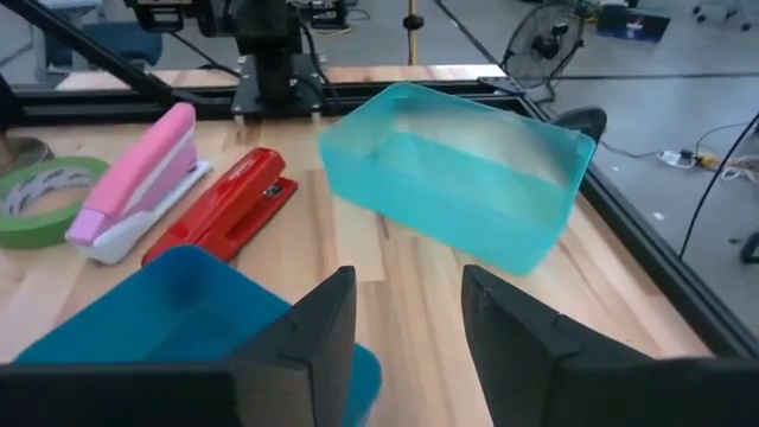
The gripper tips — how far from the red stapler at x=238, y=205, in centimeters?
28.2 centimeters
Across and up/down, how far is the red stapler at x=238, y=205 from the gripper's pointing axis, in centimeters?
left 13.8 centimeters / down 6.0 centimeters
